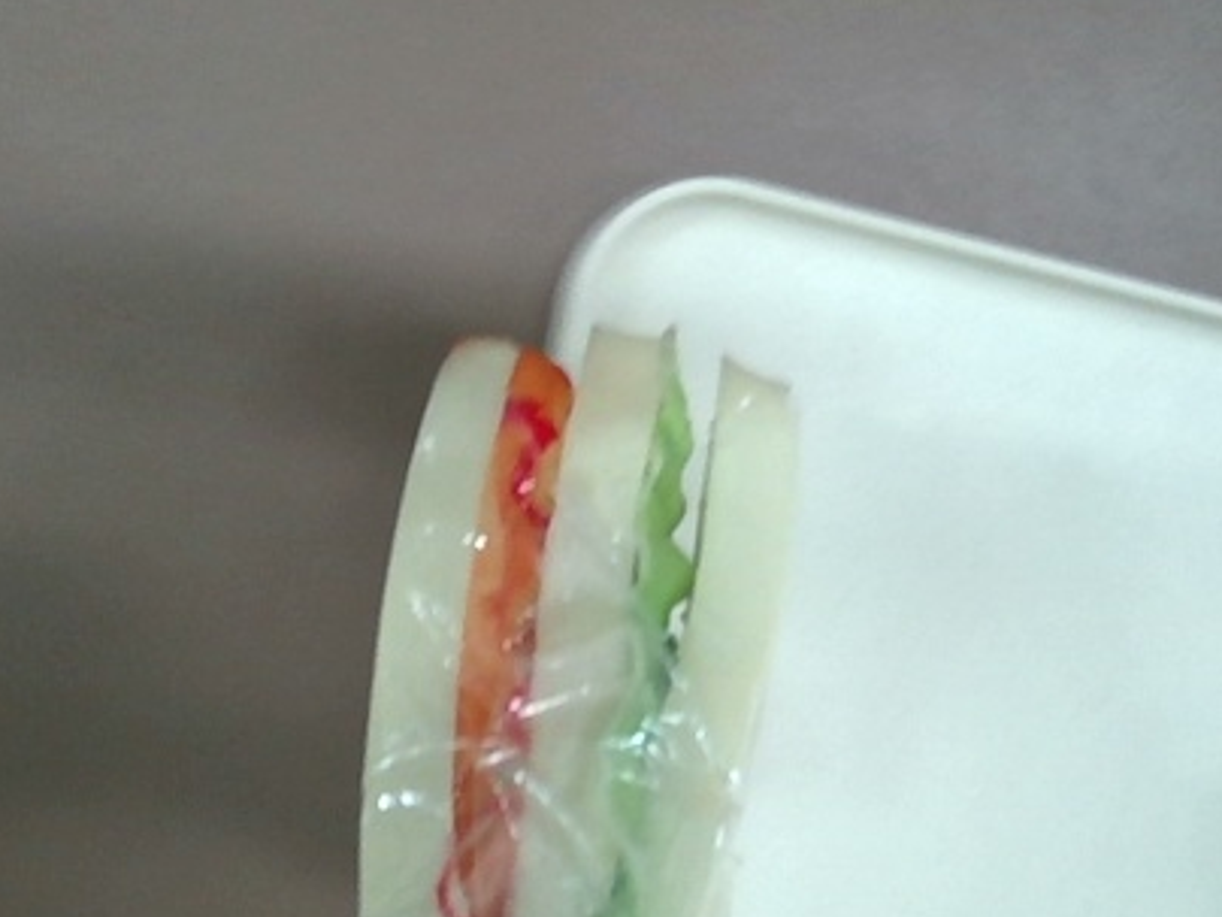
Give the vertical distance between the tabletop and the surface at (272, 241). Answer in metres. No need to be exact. 0.00
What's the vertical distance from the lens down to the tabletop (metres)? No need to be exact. 0.28
